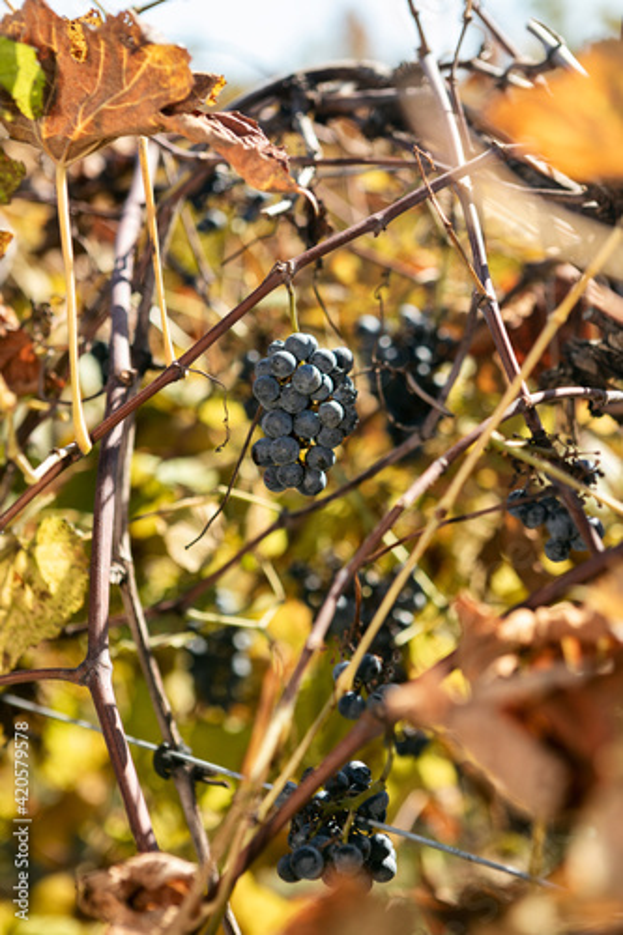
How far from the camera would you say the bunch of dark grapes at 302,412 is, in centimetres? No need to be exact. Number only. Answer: 69
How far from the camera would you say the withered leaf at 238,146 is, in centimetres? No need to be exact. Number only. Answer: 66
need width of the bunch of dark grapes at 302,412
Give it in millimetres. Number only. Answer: 55
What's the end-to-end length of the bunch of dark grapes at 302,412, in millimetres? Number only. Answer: 88
